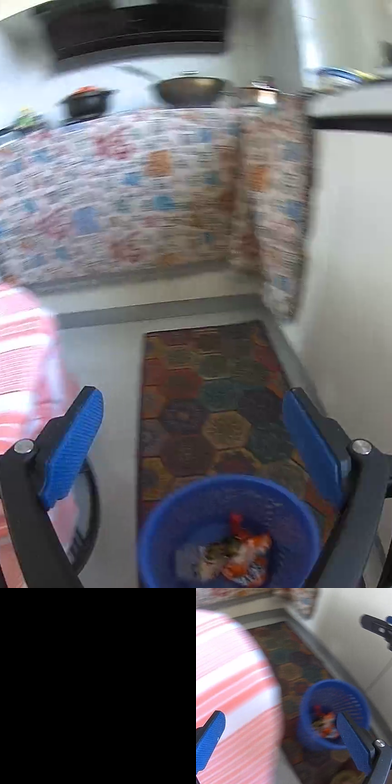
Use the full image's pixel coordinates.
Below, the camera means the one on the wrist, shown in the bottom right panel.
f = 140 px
- How much distance separates the camera from the point at 288,672?
Options: 46.8 inches | 30.4 inches
- 30.4 inches
- the point at 298,708 vs the trash at 325,723, which is further away
Options: the point at 298,708 | the trash at 325,723
- the point at 298,708
- Is the point at 256,618 nearer the camera than the point at 349,738, or is it the reverse?
Options: the point at 349,738 | the point at 256,618
- the point at 349,738
- Please tell me the depth of the point at 246,657 as seen from the camera.
Options: 4.2 inches | 9.0 inches | 19.5 inches | 1.9 inches
- 9.0 inches
- the depth at the point at 348,680?
Options: 15.0 inches | 30.3 inches
- 30.3 inches
